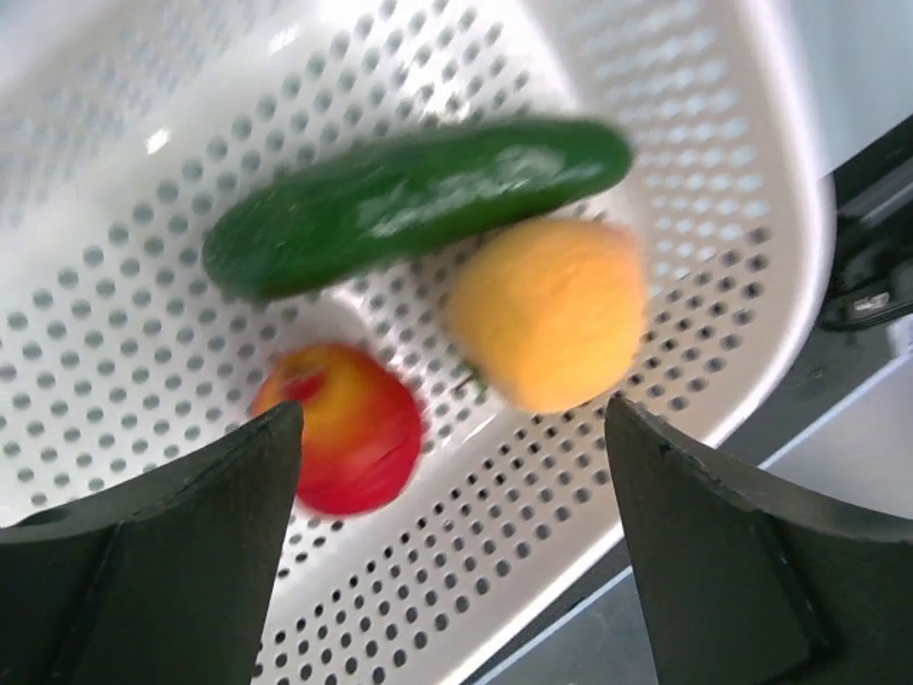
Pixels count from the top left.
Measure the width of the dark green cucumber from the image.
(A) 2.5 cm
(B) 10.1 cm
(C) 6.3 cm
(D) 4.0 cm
D
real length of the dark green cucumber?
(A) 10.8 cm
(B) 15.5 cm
B
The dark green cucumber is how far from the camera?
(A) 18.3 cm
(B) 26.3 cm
A
